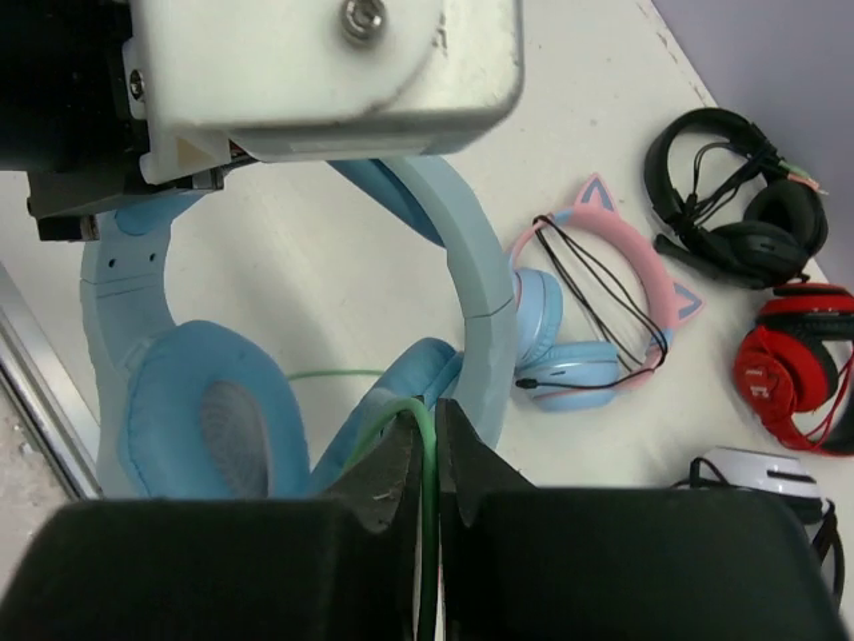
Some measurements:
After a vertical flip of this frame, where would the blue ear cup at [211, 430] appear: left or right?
left

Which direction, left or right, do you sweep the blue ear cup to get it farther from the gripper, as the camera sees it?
left

